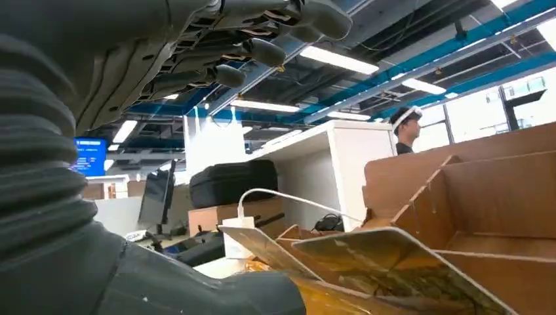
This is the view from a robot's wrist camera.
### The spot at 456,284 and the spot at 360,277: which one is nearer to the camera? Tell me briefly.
The spot at 456,284, I think.

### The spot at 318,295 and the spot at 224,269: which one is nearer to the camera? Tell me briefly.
The spot at 318,295, I think.

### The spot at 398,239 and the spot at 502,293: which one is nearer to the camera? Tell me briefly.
The spot at 398,239, I think.

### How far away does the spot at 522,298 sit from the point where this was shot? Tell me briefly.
Roughly 4 inches from the viewpoint.

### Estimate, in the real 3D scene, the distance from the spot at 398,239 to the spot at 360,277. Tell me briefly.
Estimated: 2 inches.

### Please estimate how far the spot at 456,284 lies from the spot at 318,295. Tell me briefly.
About 3 inches, straight-line.

